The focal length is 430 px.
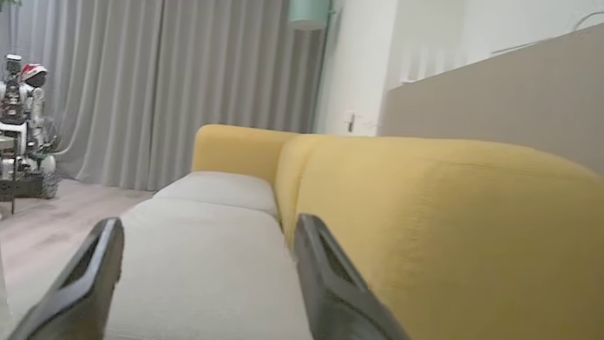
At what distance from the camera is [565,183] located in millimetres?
611

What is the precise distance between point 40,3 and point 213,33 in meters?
1.64

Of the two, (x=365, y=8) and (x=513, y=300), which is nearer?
(x=513, y=300)

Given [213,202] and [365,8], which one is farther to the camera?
[365,8]

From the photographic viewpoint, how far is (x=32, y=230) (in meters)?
2.05

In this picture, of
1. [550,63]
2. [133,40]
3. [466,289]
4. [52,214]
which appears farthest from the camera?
[133,40]

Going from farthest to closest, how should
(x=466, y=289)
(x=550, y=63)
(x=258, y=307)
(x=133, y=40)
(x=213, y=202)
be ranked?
(x=133, y=40) → (x=213, y=202) → (x=550, y=63) → (x=258, y=307) → (x=466, y=289)

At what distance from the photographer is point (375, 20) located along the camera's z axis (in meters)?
2.27

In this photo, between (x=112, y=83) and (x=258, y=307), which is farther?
(x=112, y=83)

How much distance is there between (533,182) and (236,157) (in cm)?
245.9

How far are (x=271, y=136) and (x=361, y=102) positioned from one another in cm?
81.1

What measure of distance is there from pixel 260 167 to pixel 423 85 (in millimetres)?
1551

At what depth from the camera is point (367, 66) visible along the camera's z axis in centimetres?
231.1

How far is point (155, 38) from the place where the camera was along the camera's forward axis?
3.73 meters

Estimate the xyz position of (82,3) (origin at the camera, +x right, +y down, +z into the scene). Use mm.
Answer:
(-1970, -1531, 3629)

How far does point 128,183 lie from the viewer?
3.78m

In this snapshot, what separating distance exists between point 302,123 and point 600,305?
3.37m

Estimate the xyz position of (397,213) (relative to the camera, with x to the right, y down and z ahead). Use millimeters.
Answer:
(124, 60, 622)

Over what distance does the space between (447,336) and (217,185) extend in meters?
1.65

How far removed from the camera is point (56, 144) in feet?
11.96

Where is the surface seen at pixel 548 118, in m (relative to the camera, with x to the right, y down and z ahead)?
(0.429, -0.089, 0.879)

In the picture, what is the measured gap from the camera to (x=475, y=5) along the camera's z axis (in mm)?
1872

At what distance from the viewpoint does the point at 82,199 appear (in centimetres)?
301.0
